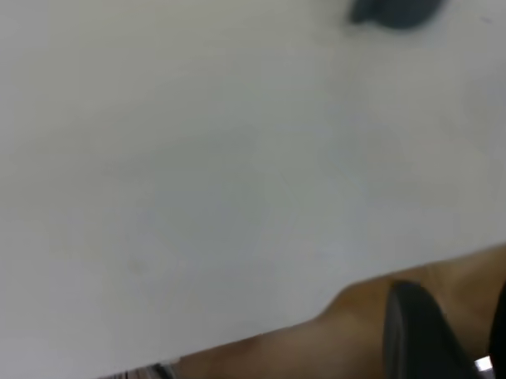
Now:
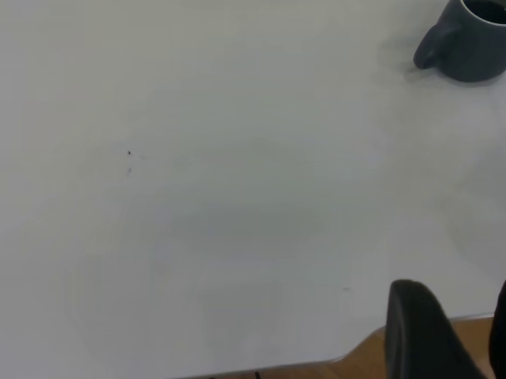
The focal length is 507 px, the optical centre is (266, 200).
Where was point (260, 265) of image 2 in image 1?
[227, 245]
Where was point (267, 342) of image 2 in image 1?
[244, 315]
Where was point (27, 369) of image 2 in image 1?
[28, 375]
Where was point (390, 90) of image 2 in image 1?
[328, 48]
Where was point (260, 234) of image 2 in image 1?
[223, 214]
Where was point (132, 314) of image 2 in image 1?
[115, 310]
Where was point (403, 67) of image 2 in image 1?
[339, 20]
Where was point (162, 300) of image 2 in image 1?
[140, 292]
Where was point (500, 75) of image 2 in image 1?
[433, 18]
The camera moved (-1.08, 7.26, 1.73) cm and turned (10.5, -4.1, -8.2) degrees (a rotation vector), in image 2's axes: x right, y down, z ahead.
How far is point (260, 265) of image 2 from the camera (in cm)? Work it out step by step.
In image 1: (227, 245)
Lens distortion: small
Without the rotation = (227, 245) rotated by (-10.5, 4.1, 8.2) degrees = (250, 337)
Disparity in y = 337 - 265 = 72 px
Pixels from centre = 337 - 200 = 137 px
Depth = (focal length * move down - pixels from centre * move ahead) / disparity = (507 * 7.26 - 137 * 1.73) / 72 = (3680.82 - 237.01) / 72 = 3443.81 / 72 = 47.8 cm
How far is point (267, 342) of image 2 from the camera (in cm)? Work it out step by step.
In image 1: (244, 315)
Lens distortion: small
Without the rotation = (244, 315) rotated by (-10.5, 4.1, 8.2) degrees = (256, 416)
Disparity in y = 416 - 342 = 74 px
Pixels from centre = 416 - 200 = 216 px
Depth = (focal length * move down - pixels from centre * move ahead) / disparity = (507 * 7.26 - 216 * 1.73) / 74 = (3680.82 - 373.68) / 74 = 3307.14 / 74 = 44.7 cm
